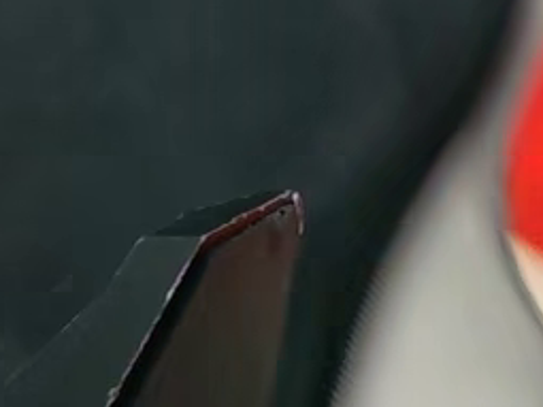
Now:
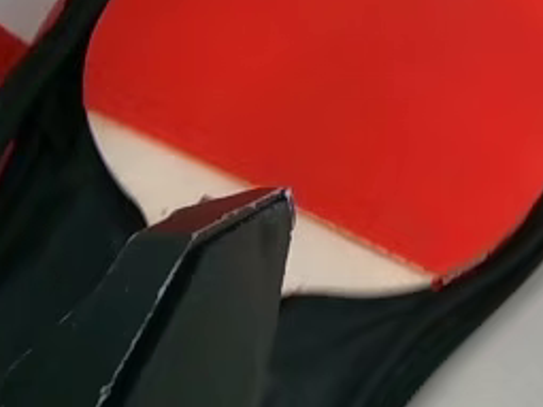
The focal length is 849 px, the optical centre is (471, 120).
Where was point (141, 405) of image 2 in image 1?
on the gripper
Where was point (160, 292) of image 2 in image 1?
on the gripper
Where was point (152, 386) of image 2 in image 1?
on the gripper
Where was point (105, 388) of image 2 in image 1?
on the gripper
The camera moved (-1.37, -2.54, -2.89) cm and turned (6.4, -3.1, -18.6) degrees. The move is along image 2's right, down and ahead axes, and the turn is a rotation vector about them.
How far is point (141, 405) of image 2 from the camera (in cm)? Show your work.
In image 1: it moves with the camera, so can't triangulate
Estimated depth ≈ 6.2 cm
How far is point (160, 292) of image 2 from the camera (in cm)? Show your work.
In image 1: it moves with the camera, so can't triangulate
Estimated depth ≈ 6.9 cm
